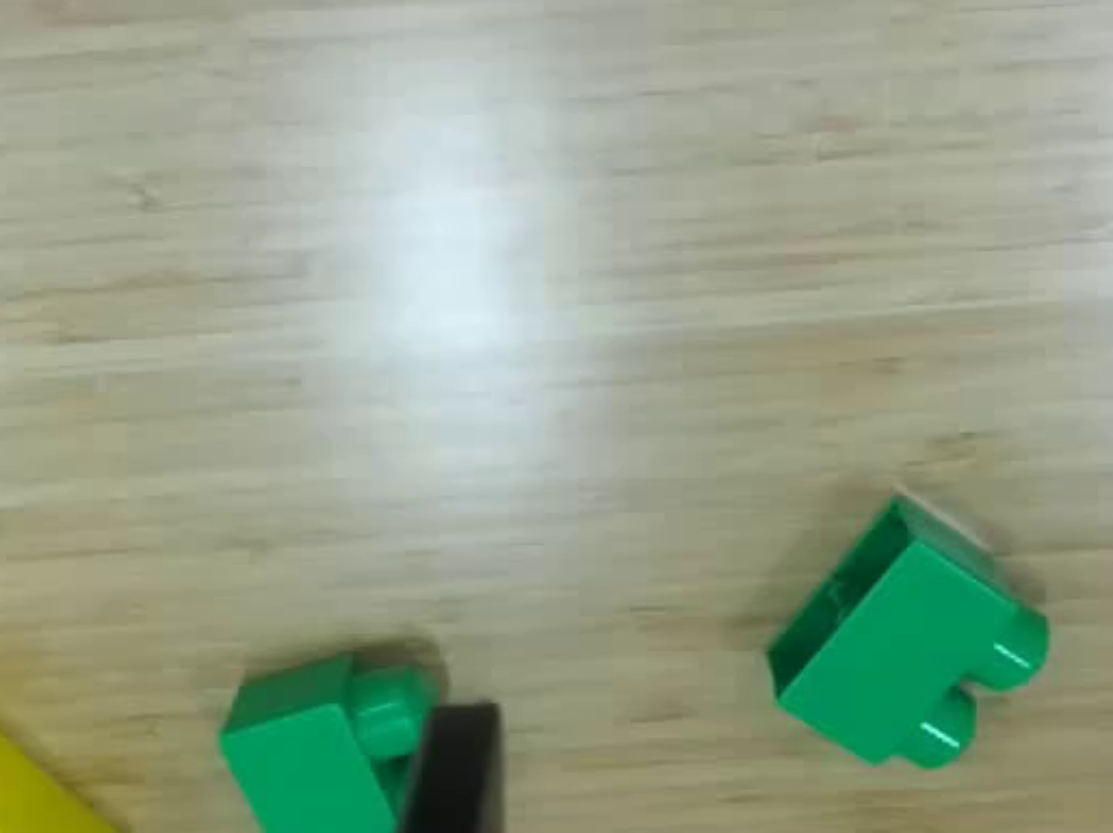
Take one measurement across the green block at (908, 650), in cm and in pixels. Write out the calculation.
Physical span ≈ 6.8 cm
Endpoints: (834, 740), (988, 556)
Span in pixels = sqrt((988 - 834)^2 + (740 - 556)^2) = 240 px
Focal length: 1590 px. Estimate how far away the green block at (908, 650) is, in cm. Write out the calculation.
Depth = focal length * physical span / span in pixels = 1590 * 6.8 / 240 = 45.0 cm
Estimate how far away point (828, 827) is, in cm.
50.4
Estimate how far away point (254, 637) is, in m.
0.476
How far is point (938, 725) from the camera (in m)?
0.456
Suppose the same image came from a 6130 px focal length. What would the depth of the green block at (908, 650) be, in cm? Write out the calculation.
Depth = focal length * physical span / span in pixels = 6130 * 6.8 / 240 = 173.7 cm
